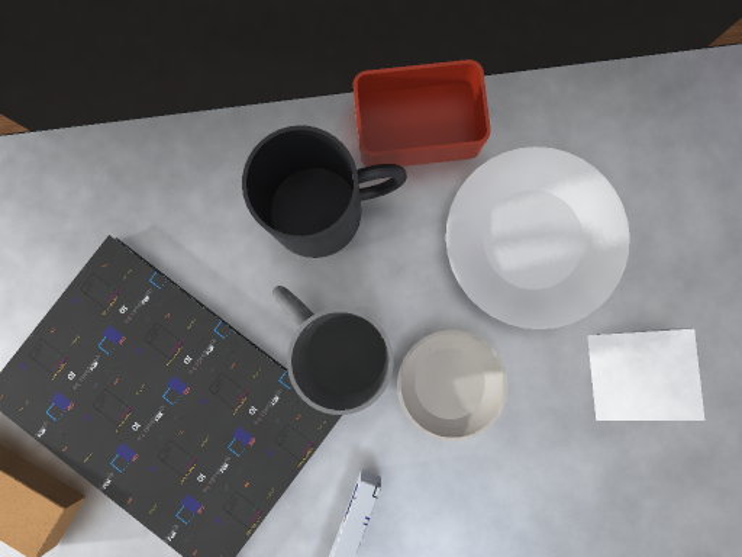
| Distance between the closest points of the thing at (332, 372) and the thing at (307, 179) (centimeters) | 2.9 cm |
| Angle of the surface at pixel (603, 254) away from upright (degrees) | 65° |
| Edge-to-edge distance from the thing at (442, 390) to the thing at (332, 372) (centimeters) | 0.9 cm |
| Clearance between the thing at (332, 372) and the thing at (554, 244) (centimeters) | 7.1 cm |
